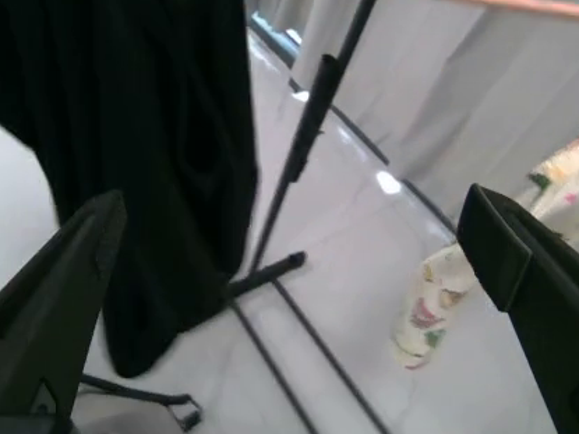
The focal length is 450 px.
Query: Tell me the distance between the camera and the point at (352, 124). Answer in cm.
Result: 180 centimetres
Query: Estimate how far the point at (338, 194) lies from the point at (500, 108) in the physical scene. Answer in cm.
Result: 56 centimetres
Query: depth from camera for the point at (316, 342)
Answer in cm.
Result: 124 centimetres
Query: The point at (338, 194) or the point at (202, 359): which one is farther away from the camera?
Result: the point at (338, 194)
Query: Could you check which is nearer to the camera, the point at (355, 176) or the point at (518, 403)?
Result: the point at (518, 403)
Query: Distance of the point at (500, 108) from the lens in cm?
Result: 137 centimetres
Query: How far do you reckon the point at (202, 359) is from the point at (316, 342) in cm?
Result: 31 centimetres
